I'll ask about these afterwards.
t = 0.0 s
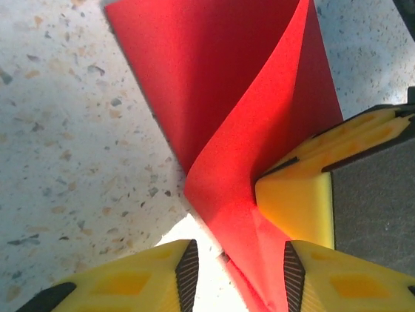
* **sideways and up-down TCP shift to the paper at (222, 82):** Left 0.8 cm and up 4.5 cm.
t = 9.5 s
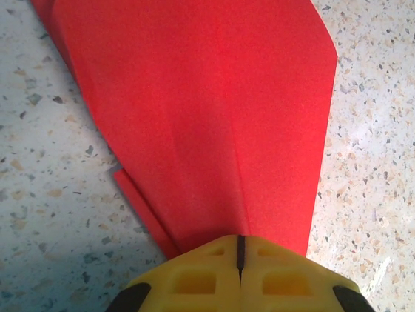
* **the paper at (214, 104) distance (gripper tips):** 5.0 cm.
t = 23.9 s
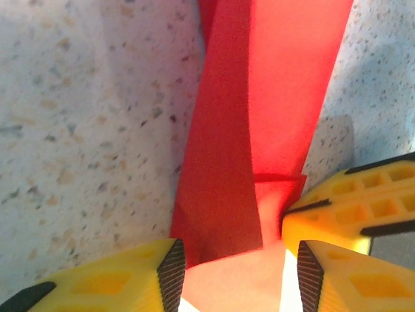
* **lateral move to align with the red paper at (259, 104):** Right 0.6 cm.
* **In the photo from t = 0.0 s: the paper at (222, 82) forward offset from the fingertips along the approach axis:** 4.3 cm.
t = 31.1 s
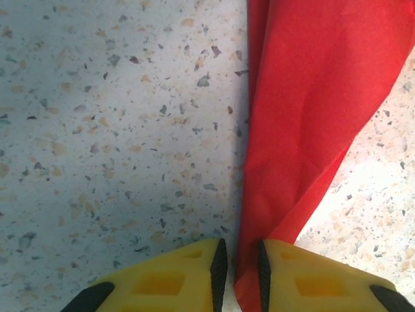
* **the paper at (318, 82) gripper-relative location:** Right 2.2 cm, up 5.2 cm and forward 1.7 cm.
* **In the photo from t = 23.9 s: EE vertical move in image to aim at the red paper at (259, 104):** Up.
